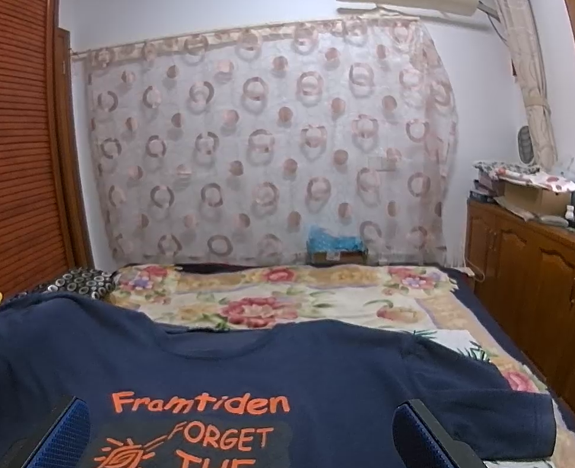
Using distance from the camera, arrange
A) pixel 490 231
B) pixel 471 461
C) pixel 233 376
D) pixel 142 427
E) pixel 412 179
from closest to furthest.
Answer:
1. pixel 471 461
2. pixel 142 427
3. pixel 233 376
4. pixel 490 231
5. pixel 412 179

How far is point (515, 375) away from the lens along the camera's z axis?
0.754 meters

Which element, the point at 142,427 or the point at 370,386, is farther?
the point at 370,386

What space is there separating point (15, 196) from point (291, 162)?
1524 mm

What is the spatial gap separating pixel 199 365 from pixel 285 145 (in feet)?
6.119

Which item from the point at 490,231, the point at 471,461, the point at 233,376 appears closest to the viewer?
the point at 471,461

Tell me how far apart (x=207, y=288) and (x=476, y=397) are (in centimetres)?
123.4

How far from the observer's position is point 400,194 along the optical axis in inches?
84.27

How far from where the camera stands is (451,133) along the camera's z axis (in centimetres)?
205.4

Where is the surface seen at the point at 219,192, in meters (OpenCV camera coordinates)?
(-0.409, -0.260, 2.195)

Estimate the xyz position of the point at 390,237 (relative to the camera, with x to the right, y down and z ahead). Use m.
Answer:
(0.630, 0.006, 2.189)

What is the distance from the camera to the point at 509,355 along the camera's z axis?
2.800 feet

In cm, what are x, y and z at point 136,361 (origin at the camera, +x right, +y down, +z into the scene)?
(-18.8, 15.6, 40.8)

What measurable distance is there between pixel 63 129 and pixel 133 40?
1.141 meters

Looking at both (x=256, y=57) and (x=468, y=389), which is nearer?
(x=468, y=389)

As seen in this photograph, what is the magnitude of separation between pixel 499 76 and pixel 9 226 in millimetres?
2712

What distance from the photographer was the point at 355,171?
7.061 feet

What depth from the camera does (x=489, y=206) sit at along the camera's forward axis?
6.125 ft

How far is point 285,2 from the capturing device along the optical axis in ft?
6.349

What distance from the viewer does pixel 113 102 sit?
207.5 centimetres

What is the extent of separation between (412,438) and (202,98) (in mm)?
2243

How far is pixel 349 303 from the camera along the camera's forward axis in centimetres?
124.7

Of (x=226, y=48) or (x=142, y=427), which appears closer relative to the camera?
(x=142, y=427)
